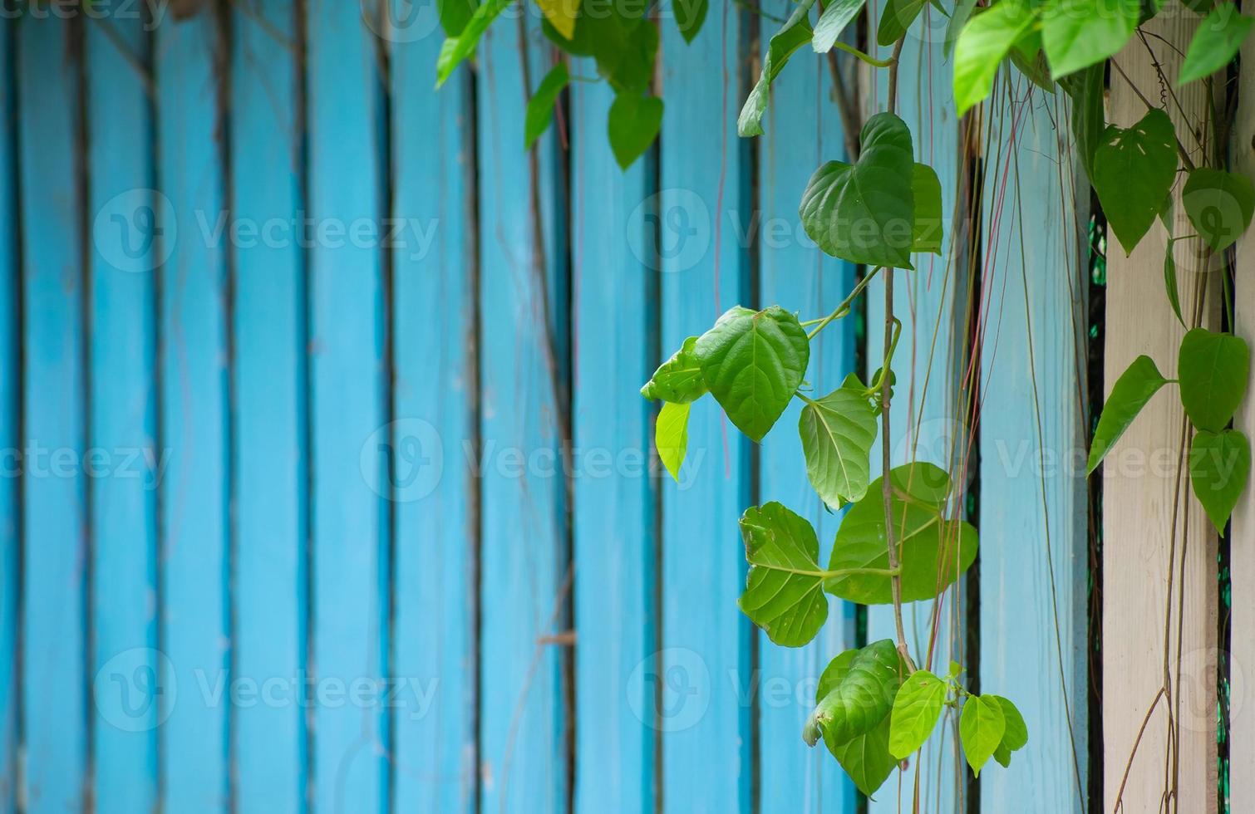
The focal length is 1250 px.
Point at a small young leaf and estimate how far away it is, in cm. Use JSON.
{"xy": [866, 198], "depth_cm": 85.0}
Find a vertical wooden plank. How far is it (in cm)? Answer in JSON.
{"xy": [125, 418], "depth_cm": 143.0}
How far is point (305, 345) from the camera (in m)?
1.396
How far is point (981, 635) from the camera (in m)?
1.156
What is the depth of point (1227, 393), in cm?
89.3
